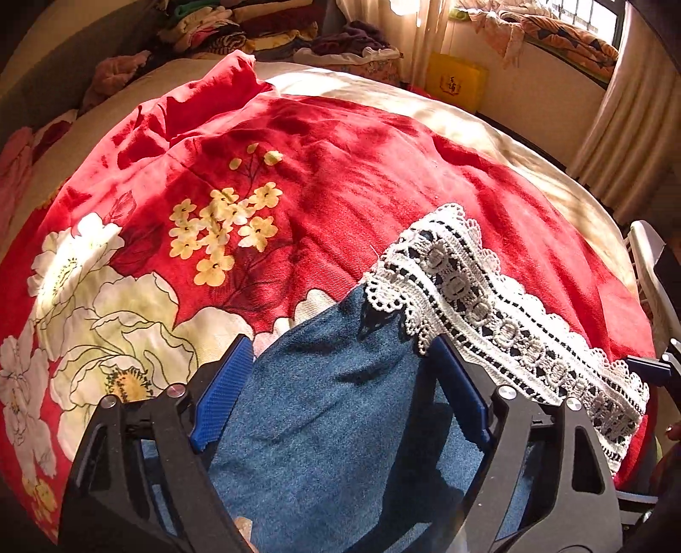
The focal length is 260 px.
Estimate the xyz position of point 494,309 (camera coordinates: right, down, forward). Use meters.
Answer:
(0.074, 0.018, 0.109)

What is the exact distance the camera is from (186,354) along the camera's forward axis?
0.391ft

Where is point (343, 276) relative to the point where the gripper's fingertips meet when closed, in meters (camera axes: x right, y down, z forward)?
(0.002, -0.033, 0.000)

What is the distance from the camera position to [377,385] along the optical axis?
96 mm

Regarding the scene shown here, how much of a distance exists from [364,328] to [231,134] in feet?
0.720

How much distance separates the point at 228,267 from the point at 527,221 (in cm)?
20.9

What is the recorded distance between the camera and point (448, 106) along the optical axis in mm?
299

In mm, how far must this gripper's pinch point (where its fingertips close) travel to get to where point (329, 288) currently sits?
27

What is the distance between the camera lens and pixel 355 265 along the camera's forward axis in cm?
13.3

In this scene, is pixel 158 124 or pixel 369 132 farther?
pixel 158 124

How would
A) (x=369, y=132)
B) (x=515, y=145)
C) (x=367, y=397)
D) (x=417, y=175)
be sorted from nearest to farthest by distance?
(x=367, y=397)
(x=417, y=175)
(x=369, y=132)
(x=515, y=145)

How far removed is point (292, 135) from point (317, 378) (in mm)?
204

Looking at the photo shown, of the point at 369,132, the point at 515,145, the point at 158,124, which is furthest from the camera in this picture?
the point at 515,145

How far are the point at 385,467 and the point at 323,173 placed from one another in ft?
0.571

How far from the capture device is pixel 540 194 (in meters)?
0.176

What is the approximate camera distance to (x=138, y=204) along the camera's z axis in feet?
0.607

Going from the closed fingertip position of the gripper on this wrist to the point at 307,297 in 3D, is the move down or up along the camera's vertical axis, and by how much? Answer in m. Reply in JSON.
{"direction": "up", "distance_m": 0.022}

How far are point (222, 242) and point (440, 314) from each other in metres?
0.138

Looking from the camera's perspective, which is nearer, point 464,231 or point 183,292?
point 464,231

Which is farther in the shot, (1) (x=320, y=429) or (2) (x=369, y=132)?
(2) (x=369, y=132)

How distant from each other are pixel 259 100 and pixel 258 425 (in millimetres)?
329

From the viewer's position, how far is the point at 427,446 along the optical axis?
8.5 cm

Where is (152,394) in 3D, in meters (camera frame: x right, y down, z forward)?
(-0.102, 0.067, 0.105)

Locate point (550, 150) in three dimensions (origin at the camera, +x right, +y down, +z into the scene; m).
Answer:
(1.099, -0.634, 0.923)

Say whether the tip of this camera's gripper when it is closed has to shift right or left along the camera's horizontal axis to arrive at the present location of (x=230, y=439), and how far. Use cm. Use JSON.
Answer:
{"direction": "left", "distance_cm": 4.3}

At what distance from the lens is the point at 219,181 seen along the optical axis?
193 mm

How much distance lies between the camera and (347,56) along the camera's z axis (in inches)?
37.42
